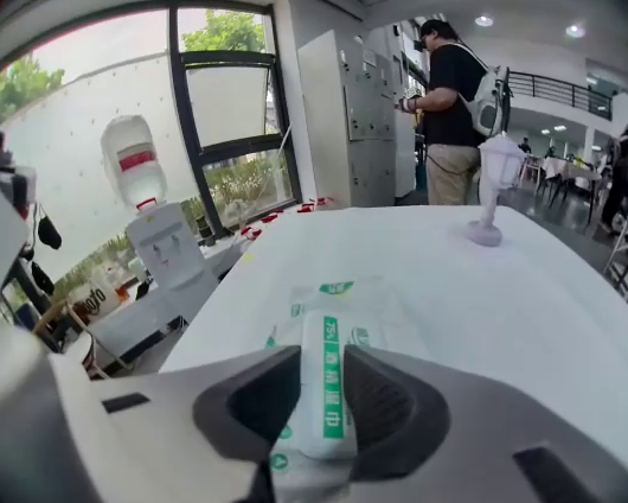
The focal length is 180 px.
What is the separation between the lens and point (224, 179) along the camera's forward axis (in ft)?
4.76

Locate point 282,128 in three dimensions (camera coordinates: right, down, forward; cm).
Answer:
(-31.8, -121.9, 157.2)

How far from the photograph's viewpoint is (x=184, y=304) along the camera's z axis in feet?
2.98

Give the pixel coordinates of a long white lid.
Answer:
[324, 396]

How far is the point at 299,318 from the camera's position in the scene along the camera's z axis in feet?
0.49

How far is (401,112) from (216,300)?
7.722ft

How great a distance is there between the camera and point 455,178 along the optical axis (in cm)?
81.7

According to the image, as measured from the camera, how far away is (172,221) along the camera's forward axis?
30.25 inches

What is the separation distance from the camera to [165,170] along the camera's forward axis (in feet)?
3.54

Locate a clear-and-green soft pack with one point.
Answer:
(339, 301)

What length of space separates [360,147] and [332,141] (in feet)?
0.78

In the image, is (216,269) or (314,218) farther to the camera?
(216,269)

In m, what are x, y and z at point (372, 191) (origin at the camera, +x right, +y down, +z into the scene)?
(0.564, -0.583, 1.633)

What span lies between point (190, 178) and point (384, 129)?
70.01 inches

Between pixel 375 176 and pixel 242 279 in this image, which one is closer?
pixel 242 279

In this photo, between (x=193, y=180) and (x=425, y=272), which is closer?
(x=425, y=272)

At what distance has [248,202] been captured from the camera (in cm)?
169.5

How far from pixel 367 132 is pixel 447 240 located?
145.3cm

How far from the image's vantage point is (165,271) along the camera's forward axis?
80.5 centimetres
